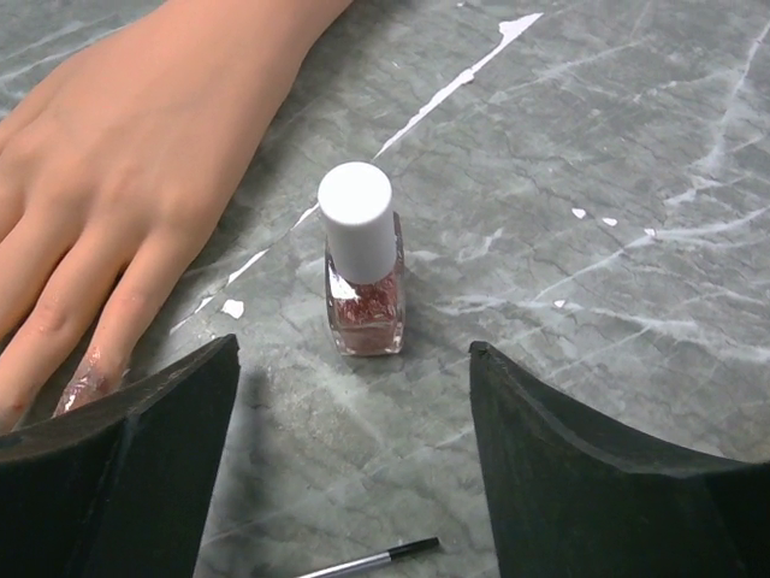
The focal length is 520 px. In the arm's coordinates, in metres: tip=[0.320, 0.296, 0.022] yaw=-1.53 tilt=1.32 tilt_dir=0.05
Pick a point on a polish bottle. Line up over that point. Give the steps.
Polish bottle: pixel (360, 217)
Where the gripper would land: (351, 352)
Error right in the picture ≈ 0.007 m
Error up in the picture ≈ 0.011 m
Picture right, in the arm's axes = (cos(yaw), sin(yaw)) = (cos(-1.53), sin(-1.53)) = (0.041, -0.999)
Picture up, in the arm's axes = (-sin(yaw), cos(yaw)) = (0.999, 0.041)
Move = error right × picture right + error up × picture up = 0.007 × (0.041, -0.999) + 0.011 × (0.999, 0.041) = (0.011, -0.007) m
Goal = tip + move = (0.320, 0.296) + (0.011, -0.007) = (0.331, 0.289) m
Distance to move = √(0.011² + (-0.007)²) = 0.013 m
Lined up before the move (within 0.02 m)? 0.013 < 0.02, so yes
